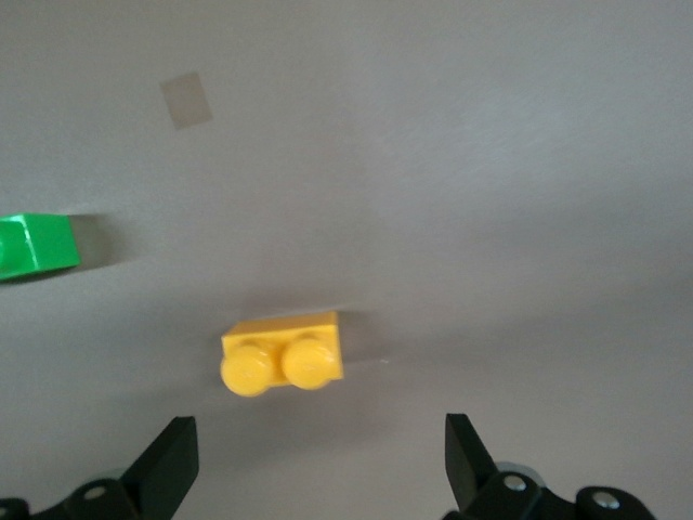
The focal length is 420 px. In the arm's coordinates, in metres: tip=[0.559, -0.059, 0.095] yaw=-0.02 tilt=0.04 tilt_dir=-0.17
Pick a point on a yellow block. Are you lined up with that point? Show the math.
Yellow block: pixel (285, 353)
Spot straight below the gripper: (326, 375)
Offset right in the picture ≈ -0.022 m
Offset up in the picture ≈ 0.011 m
Picture right, in the arm's axes = (cos(yaw), sin(yaw)) = (cos(-0.02), sin(-0.02)) = (1.000, -0.020)
Picture up, in the arm's axes = (-sin(yaw), cos(yaw)) = (0.020, 1.000)
Move = offset right × picture right + offset up × picture up = -0.022 × (1.000, -0.020) + 0.011 × (0.020, 1.000) = (-0.022, 0.011) m
New position = tip + move = (0.559, -0.059) + (-0.022, 0.011) = (0.537, -0.048) m
Length of the move = √((-0.022)² + 0.011²) = 0.025 m
Lined up (within 0.02 m)? 0.025 ≥ 0.02, so no
